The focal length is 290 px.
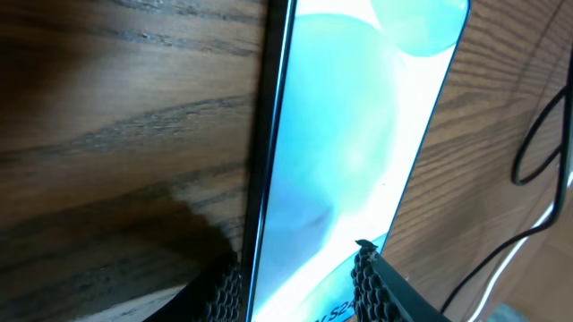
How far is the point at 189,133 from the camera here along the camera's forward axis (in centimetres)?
7.1

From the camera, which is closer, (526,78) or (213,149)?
(213,149)

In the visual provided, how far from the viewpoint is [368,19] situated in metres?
0.08

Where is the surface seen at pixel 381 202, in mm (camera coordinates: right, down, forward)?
(40, 17, 122)

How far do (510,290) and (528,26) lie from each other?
2.927ft

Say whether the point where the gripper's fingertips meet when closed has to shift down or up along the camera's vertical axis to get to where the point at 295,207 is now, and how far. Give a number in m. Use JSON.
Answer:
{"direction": "up", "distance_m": 0.019}

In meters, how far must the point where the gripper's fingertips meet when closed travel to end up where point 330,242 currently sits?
0.03

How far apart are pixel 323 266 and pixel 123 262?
7.3 centimetres

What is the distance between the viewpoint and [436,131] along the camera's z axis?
5.63 inches

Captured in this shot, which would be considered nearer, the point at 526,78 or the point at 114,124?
the point at 114,124

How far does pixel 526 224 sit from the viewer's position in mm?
436

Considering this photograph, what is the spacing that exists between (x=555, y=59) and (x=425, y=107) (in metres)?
0.17

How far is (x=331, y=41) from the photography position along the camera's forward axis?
75 millimetres

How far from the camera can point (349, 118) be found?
0.296 feet

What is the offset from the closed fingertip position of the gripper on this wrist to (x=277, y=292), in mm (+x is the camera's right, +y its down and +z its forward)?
(-3, 15, 13)

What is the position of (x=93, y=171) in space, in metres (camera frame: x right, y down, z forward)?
(-0.041, 0.002, 0.062)

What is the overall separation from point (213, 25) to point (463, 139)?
0.16m

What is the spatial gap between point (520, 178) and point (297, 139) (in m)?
0.31

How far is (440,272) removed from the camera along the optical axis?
264mm

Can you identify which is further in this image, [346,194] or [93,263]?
[346,194]

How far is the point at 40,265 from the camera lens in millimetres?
63

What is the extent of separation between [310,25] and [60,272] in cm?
8.2

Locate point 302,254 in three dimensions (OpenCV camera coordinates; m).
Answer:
(0.006, 0.034, 0.106)

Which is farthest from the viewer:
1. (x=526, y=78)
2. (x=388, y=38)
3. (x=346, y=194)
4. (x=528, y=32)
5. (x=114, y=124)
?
(x=526, y=78)

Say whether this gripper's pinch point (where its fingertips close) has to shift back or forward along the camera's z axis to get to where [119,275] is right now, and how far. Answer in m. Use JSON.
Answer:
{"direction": "back", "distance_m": 0.019}

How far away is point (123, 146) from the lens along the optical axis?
63 mm

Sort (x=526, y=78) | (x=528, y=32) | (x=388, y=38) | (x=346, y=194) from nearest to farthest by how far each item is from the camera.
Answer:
(x=388, y=38), (x=346, y=194), (x=528, y=32), (x=526, y=78)
